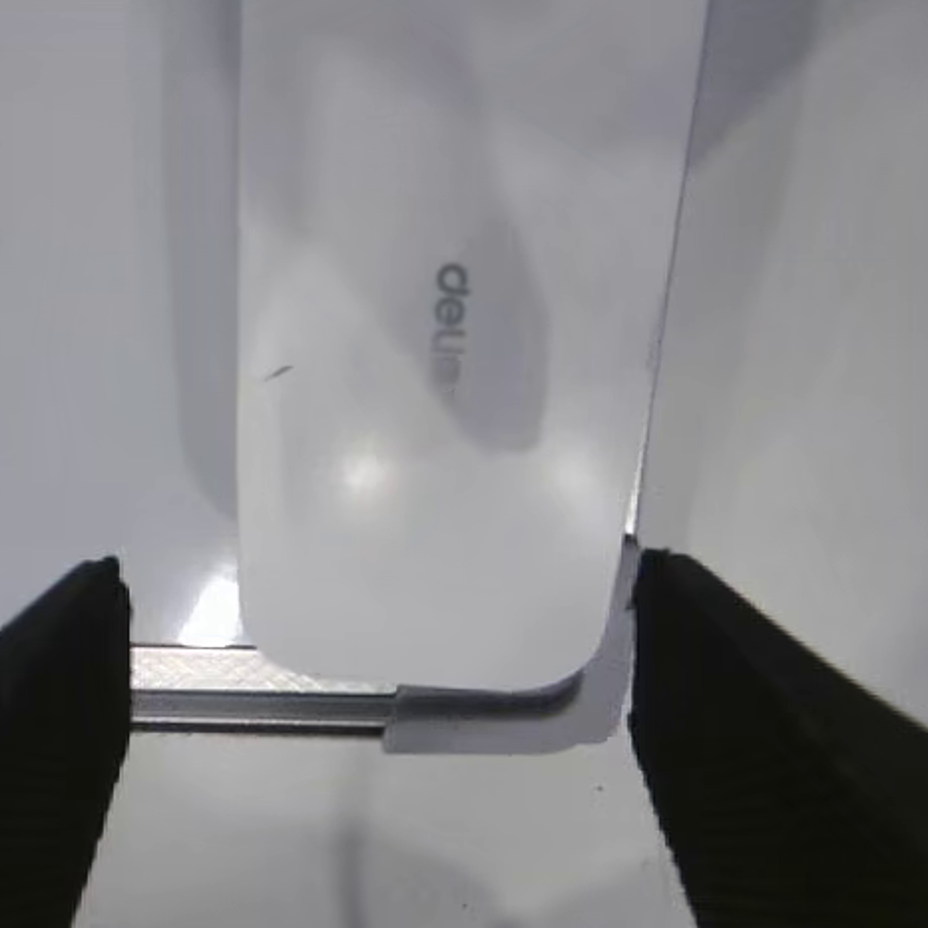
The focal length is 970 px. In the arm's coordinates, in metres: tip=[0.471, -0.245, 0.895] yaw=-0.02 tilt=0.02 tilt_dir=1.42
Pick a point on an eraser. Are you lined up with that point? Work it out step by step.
Eraser: pixel (453, 331)
Spot straight below the gripper: (374, 472)
Error right in the image ≈ 0.013 m
Error up in the image ≈ 0.023 m
Image right, in the arm's axes = (cos(yaw), sin(yaw)) = (cos(-0.02), sin(-0.02)) = (1.000, -0.020)
Image up, in the arm's axes = (-sin(yaw), cos(yaw)) = (0.020, 1.000)
Move = error right * image right + error up * image up = 0.013 * (1.000, -0.020) + 0.023 * (0.020, 1.000) = (0.013, 0.023) m
Target = tip + move = (0.471, -0.245) + (0.013, 0.023) = (0.484, -0.222) m
Length of the move = sqrt(0.013^2 + 0.023^2) = 0.026 m
Lined up (within 0.02 m)? 0.026 >= 0.02, so no
